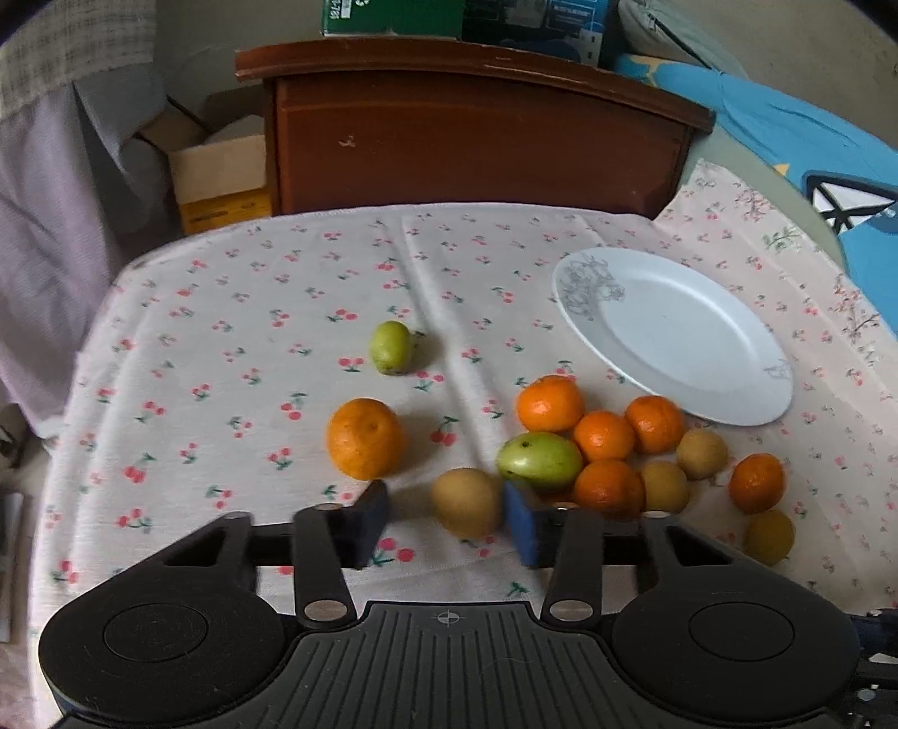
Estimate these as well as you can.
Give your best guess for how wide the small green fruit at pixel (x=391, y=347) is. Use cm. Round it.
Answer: Close to 2 centimetres.
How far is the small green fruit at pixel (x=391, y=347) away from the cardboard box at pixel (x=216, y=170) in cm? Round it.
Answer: Close to 39 centimetres.
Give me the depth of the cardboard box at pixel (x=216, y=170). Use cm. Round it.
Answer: It's roughly 40 centimetres from the lens.
